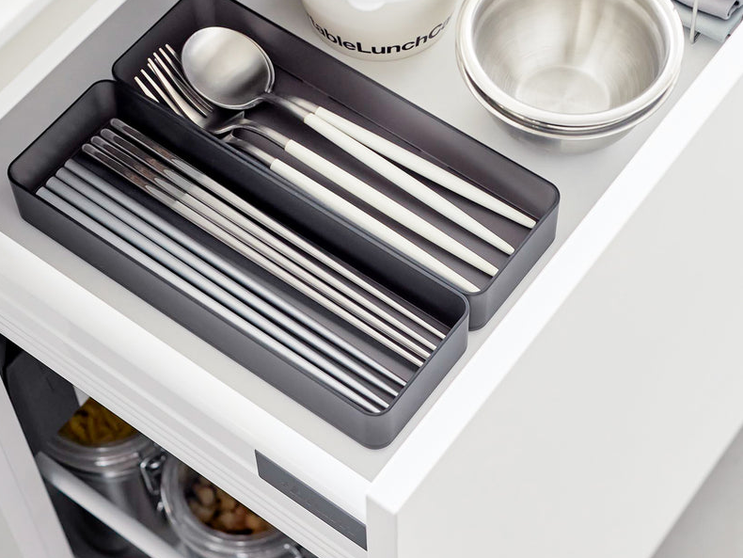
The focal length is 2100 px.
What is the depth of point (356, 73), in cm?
108.9
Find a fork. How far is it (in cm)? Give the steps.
Location: (324, 169)
Edge pixels: (135, 79), (497, 268)
Size in pixels = √((497 - 135)² + (268 - 79)²) = 408 px
Physical size ≈ 20.7 cm
Distance = focal length × physical size / size in pixels = 2100 × 20.7 / 408 = 106.5 cm
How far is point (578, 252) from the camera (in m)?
0.923
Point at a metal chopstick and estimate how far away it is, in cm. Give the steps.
Location: (210, 290)
Edge pixels: (49, 180), (387, 406)
Size in pixels = √((387 - 49)² + (406 - 180)²) = 407 px
Physical size ≈ 20.2 cm
Distance = focal length × physical size / size in pixels = 2100 × 20.2 / 407 = 104.2 cm
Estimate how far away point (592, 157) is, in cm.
108.5
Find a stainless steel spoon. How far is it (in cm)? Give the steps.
Location: (254, 85)
Edge pixels: (183, 45), (530, 226)
Size in pixels = √((530 - 183)² + (226 - 45)²) = 391 px
Physical size ≈ 20.6 cm
Distance = focal length × physical size / size in pixels = 2100 × 20.6 / 391 = 110.6 cm
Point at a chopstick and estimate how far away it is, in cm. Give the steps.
Location: (203, 295)
Edge pixels: (42, 188), (381, 408)
Size in pixels = √((381 - 42)² + (408 - 188)²) = 404 px
Physical size ≈ 20.0 cm
Distance = focal length × physical size / size in pixels = 2100 × 20.0 / 404 = 104.0 cm
